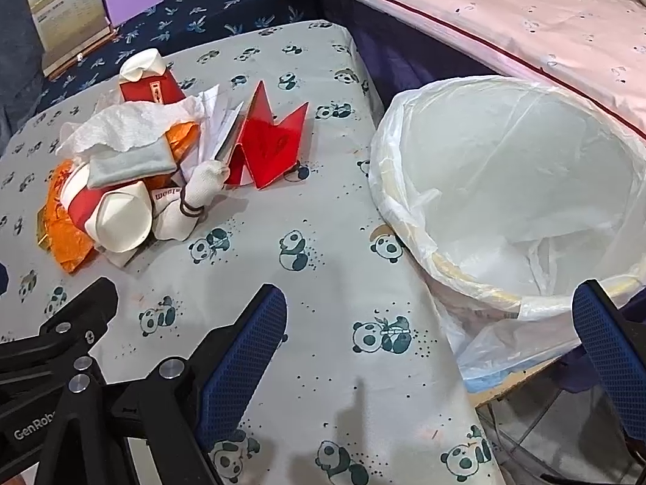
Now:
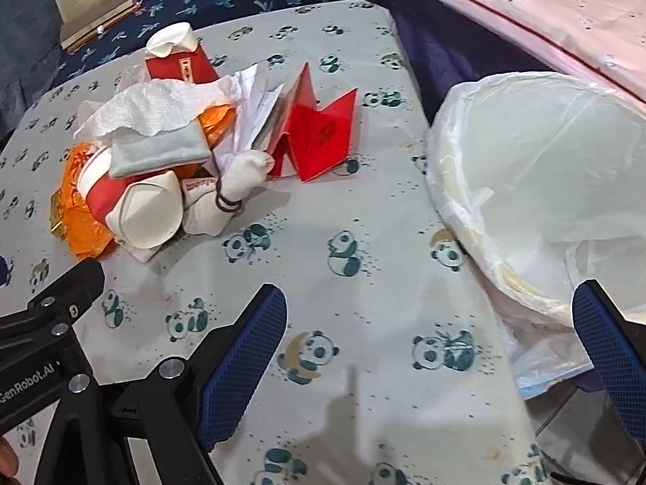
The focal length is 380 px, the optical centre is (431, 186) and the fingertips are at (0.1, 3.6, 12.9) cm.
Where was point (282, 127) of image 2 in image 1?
[237, 140]
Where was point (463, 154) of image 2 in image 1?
[403, 156]
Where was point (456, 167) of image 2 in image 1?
[395, 168]
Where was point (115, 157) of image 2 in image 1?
[92, 171]
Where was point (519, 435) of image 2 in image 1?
[457, 415]
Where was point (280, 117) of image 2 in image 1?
[237, 131]
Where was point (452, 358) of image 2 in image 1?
[389, 342]
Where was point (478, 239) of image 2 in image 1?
[412, 231]
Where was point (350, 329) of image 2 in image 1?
[297, 318]
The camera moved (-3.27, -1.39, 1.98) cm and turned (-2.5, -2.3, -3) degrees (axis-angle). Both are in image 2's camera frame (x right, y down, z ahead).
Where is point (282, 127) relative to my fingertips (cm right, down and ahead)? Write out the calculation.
Match in image 1: (237, 140)
Lens distortion: too large to triangulate
Depth ≈ 25.1 cm
Right of the camera ≈ -10.5 cm
Down from the camera ≈ -4.1 cm
From the fingertips = (right, down, depth) − fingertips = (-10.5, -4.1, 25.1) − (0.1, 3.6, 12.9) = (-10.6, -7.7, 12.2) cm
Between the fingers? no
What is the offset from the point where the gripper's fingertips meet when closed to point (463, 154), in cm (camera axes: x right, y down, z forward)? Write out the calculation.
Match in image 1: (403, 156)
Lens distortion: small
Without the rotation = (403, 156) rotated by (2.5, 2.3, 3) degrees = (420, 138)
Disparity in x = 420 − 463 = -43 px
Pixels from centre = 420 − 431 = -11 px
Depth = (focal length × move right − pixels from centre × move ahead) / disparity = (380 × (-3.27) − (-11) × 1.98) / (-43) = (-1242.6 − (-21.78)) / (-43) = -1220.82 / (-43) = 28.4 cm
Right of the camera = (x − centre x) × depth / focal length = (463 − 431) × 28.4 / 380 = 2.4 cm
Down from the camera = (y − centre y) × depth / focal length = (154 − 186) × 28.4 / 380 = -2.4 cm
From the fingertips = (right, down, depth) − fingertips = (2.4, -2.4, 28.4) − (0.1, 3.6, 12.9) = (2.3, -6.0, 15.5) cm
Between the fingers? no
